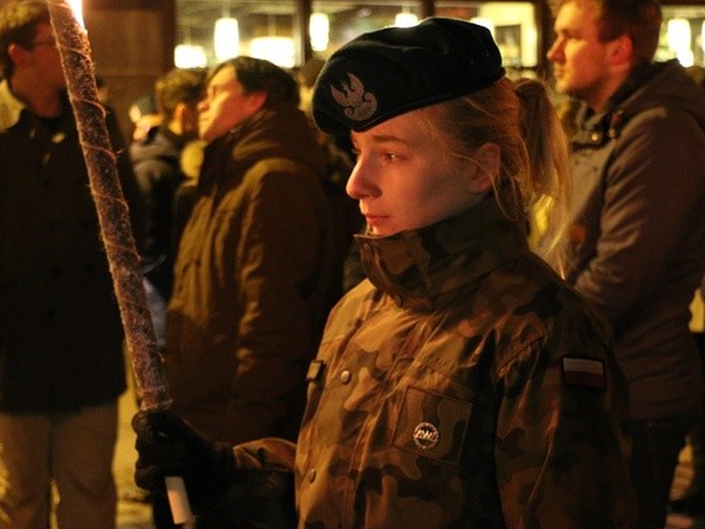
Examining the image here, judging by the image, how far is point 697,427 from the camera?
702 cm

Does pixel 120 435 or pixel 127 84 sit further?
pixel 127 84

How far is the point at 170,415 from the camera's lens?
8.00ft

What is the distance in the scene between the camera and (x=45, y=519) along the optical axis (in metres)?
5.20

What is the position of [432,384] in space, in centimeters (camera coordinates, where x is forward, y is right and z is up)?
(226, 13, -19)

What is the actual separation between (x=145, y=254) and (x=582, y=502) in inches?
188

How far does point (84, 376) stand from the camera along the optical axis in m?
5.08

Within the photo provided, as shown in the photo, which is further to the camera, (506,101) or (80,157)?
(80,157)

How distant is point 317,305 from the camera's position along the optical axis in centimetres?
466

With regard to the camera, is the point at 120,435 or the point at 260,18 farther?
the point at 260,18

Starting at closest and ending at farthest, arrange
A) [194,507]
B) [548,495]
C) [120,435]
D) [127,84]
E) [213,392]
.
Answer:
1. [548,495]
2. [194,507]
3. [213,392]
4. [120,435]
5. [127,84]

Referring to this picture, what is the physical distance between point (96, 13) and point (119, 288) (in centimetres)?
1089

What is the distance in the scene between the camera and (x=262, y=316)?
444 centimetres

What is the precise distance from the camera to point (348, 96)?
93.1 inches

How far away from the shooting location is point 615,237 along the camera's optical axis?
157 inches

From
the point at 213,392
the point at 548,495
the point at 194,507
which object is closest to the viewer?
the point at 548,495

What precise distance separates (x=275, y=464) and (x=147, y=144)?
5.24 m

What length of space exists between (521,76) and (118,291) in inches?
43.6

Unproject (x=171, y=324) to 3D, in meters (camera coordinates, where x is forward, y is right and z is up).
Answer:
(4.76, -0.60, -0.20)

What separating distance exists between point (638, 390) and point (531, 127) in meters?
1.66

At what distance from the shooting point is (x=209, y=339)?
4.58 meters

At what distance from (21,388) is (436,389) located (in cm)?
306

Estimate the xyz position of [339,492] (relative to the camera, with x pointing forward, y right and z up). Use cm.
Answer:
(238, -2, -38)
